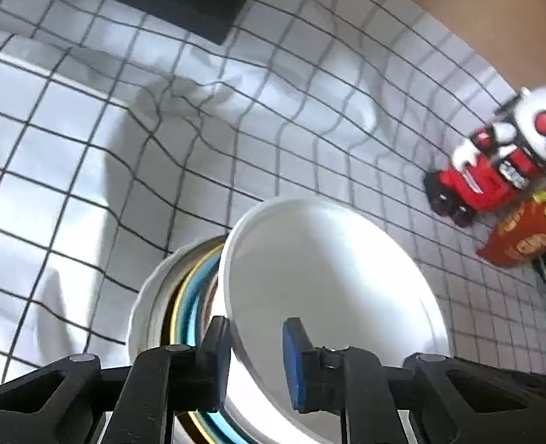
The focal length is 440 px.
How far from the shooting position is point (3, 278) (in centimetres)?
23.2

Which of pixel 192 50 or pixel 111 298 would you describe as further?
pixel 192 50

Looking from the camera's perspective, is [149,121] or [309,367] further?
[149,121]

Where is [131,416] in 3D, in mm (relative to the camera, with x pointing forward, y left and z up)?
(69, 24, -34)

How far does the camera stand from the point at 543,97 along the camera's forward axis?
1.373 ft

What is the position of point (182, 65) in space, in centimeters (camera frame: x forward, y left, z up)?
(39.0, 8.5, 14.7)

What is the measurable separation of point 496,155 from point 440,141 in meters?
0.109

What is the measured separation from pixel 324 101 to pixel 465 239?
28.1 centimetres

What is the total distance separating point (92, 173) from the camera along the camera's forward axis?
26.5 cm

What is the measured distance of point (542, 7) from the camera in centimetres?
40.9

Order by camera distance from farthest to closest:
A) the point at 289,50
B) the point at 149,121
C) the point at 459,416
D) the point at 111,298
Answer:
the point at 289,50 → the point at 149,121 → the point at 111,298 → the point at 459,416

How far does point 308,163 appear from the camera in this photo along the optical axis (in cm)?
45.7

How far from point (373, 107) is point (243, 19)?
0.564 feet

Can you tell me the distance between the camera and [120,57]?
1.134 ft

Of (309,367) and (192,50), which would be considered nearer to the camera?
(309,367)

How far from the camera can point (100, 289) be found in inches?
10.32

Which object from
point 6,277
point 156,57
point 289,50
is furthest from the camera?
point 289,50

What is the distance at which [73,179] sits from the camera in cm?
25.8

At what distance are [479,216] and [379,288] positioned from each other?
0.464 m

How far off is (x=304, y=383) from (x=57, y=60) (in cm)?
28.7

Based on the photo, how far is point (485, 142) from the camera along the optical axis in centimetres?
46.2

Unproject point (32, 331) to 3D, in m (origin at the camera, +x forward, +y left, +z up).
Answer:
(0.227, 0.142, -0.065)

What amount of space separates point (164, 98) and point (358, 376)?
1.041ft
